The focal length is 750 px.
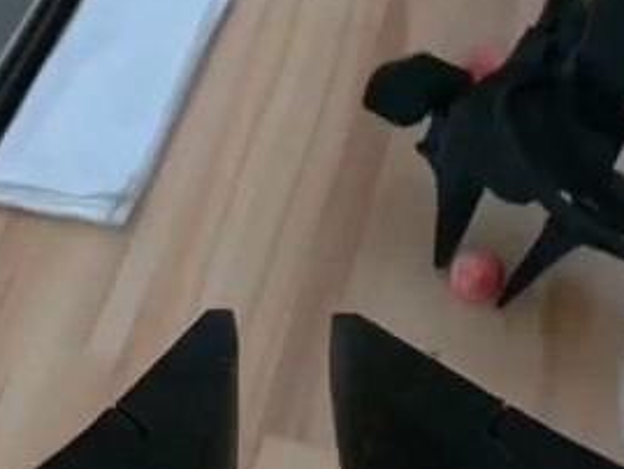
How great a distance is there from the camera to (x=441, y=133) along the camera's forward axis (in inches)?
15.96

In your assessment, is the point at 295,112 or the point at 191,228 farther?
the point at 295,112

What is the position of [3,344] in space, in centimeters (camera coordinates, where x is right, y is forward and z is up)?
(-19.2, 44.8, -6.9)

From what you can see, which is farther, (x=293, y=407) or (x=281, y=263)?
(x=281, y=263)

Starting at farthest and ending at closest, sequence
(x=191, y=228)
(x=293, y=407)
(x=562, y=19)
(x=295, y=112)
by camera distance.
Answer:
(x=295, y=112)
(x=191, y=228)
(x=293, y=407)
(x=562, y=19)

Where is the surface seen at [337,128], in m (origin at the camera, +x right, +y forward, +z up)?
(0.016, 0.524, 0.073)

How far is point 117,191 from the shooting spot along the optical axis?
0.486 meters

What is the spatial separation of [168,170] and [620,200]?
11.21 inches

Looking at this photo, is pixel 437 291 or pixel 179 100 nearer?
pixel 437 291

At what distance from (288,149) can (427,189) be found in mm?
97

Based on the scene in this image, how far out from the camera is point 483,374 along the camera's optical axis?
42.8 centimetres

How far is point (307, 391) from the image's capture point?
0.427 m

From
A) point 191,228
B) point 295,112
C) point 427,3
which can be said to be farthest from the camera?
point 427,3

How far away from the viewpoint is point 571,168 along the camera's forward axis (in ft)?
1.119

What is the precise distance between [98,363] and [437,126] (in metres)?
0.238

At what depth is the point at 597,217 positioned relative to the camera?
35.0cm

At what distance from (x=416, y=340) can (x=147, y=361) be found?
0.157 m

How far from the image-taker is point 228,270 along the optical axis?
1.538 ft

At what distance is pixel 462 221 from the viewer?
435 millimetres

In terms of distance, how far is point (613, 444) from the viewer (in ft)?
1.335

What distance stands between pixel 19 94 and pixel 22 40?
0.049 meters

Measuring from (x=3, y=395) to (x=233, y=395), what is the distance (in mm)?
393

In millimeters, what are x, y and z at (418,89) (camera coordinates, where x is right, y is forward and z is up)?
(56, 417, 79)
